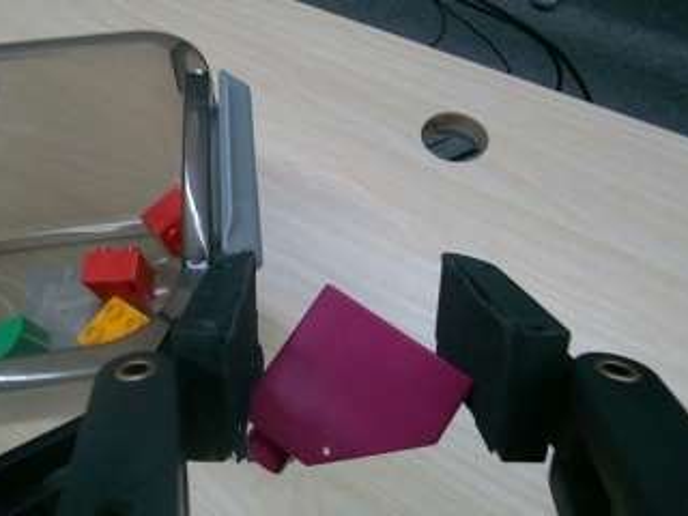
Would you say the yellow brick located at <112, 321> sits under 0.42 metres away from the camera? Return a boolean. true
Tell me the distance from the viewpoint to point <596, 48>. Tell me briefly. Depth: 1.412 metres.
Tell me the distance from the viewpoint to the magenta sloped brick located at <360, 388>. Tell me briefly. Maybe 0.088 metres.
